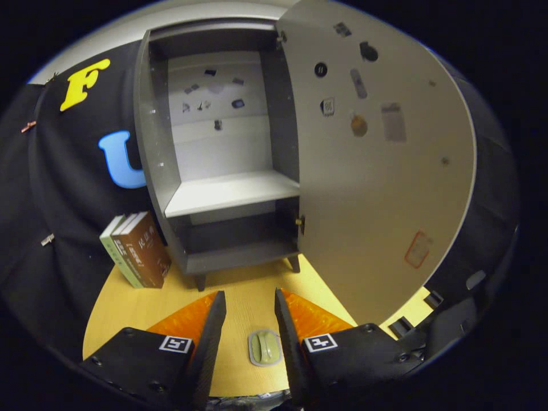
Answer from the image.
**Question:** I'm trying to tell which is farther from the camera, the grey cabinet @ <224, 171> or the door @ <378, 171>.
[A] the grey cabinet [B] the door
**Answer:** A

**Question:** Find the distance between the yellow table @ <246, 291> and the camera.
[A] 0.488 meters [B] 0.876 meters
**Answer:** A

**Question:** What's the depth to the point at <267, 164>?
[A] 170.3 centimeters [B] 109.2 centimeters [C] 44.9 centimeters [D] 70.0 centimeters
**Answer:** D

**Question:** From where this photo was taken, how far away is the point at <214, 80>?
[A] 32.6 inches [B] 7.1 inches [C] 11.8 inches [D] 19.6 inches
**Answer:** D

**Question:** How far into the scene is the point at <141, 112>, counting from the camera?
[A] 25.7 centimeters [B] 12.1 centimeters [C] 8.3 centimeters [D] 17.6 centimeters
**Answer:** A

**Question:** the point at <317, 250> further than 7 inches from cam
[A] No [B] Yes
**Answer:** B

